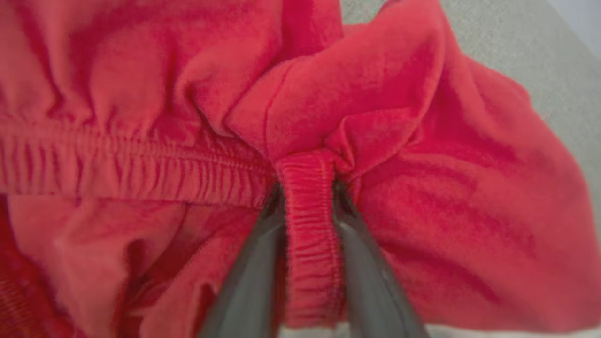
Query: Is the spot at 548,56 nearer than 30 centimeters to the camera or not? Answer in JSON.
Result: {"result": true}
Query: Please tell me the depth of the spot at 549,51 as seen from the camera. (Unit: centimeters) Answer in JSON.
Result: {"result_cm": 10.9}
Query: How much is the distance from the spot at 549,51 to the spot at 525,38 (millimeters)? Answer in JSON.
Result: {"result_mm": 15}
